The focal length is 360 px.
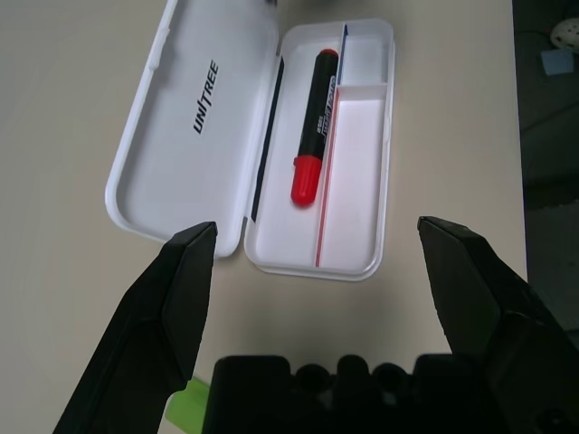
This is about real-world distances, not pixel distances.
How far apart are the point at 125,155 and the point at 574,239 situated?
1.09 m

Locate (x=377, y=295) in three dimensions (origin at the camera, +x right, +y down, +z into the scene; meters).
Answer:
(0.054, 0.047, 0.218)

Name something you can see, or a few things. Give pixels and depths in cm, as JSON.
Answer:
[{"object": "red-and-black marker pen", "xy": [312, 136], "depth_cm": 24.6}, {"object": "tray", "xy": [353, 180], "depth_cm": 24.7}]

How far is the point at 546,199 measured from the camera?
1.341 ft

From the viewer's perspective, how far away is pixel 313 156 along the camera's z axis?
0.789 feet

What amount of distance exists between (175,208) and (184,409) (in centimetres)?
12.5

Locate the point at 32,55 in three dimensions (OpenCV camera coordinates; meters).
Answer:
(-0.277, -0.176, 0.381)

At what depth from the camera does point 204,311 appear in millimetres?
110

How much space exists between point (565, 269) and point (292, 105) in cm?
94.5

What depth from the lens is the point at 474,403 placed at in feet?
0.20

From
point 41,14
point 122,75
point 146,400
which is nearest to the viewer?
point 146,400

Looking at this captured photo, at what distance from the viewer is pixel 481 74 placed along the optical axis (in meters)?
0.26

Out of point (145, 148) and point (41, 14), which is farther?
point (41, 14)

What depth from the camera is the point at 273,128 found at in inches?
10.84

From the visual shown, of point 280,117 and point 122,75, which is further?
point 122,75

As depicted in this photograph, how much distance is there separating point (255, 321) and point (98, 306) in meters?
0.12

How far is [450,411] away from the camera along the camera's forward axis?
0.06 m

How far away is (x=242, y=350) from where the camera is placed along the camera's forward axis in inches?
8.97
